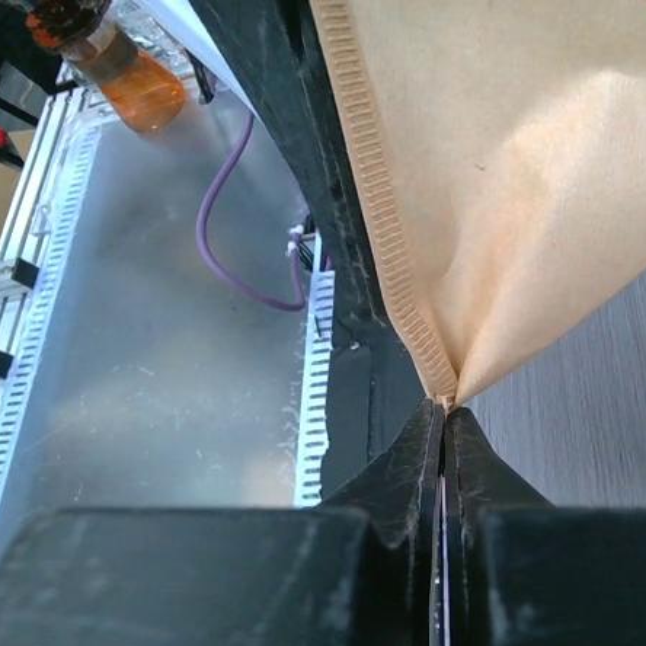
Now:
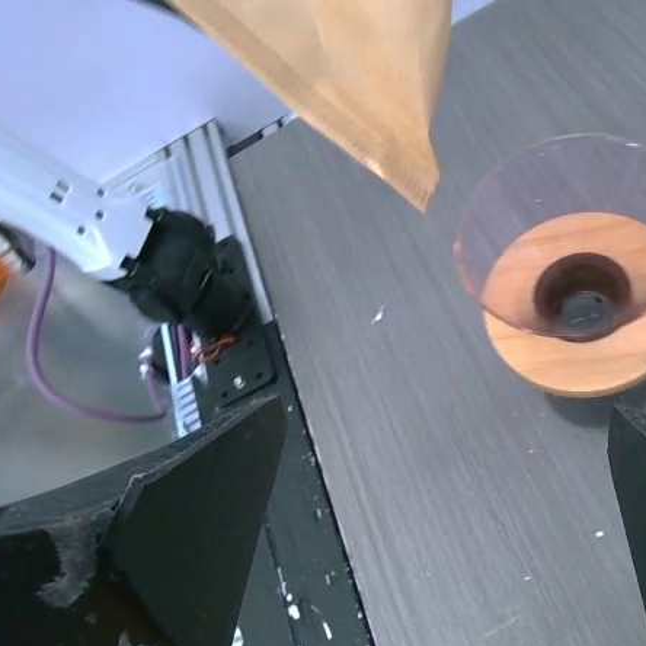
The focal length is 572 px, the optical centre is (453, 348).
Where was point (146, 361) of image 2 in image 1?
[294, 239]
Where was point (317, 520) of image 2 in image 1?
hidden
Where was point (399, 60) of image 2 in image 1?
moved
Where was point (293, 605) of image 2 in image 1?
hidden
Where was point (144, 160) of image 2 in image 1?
hidden
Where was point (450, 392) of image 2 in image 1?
[604, 392]
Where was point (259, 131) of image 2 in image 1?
hidden
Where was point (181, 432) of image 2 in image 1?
[310, 325]
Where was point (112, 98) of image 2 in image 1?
out of view
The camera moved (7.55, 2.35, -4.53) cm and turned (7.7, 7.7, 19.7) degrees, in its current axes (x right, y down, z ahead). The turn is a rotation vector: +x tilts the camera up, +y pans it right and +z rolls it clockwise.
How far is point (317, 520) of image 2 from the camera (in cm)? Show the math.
Match in image 1: hidden, so can't triangulate
Depth ≈ 48.3 cm
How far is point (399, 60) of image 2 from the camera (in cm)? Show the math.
Match in image 1: it moved, so can't triangulate
Depth ≈ 14.4 cm
